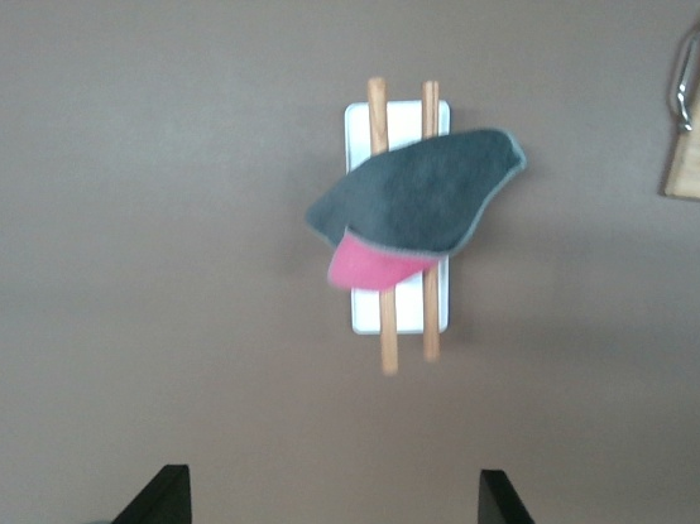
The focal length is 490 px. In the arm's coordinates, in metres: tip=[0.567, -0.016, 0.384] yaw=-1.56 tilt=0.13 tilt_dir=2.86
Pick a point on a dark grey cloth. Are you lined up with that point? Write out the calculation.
Dark grey cloth: at (417, 198)
Spot straight below the gripper: (369, 293)
Offset right in the picture ≈ 0.044 m
Offset up in the picture ≈ 0.098 m
Picture right, in the arm's axes = (cos(yaw), sin(yaw)) = (cos(-1.56), sin(-1.56)) = (0.011, -1.000)
Picture up, in the arm's axes = (-sin(yaw), cos(yaw)) = (1.000, 0.011)
Move = offset right × picture right + offset up × picture up = 0.044 × (0.011, -1.000) + 0.098 × (1.000, 0.011) = (0.098, -0.043) m
Target = tip + move = (0.567, -0.016) + (0.098, -0.043) = (0.665, -0.059) m
Distance to move = √(0.098² + (-0.043)²) = 0.107 m
Lined up (within 0.02 m)? 0.107 ≥ 0.02, so no
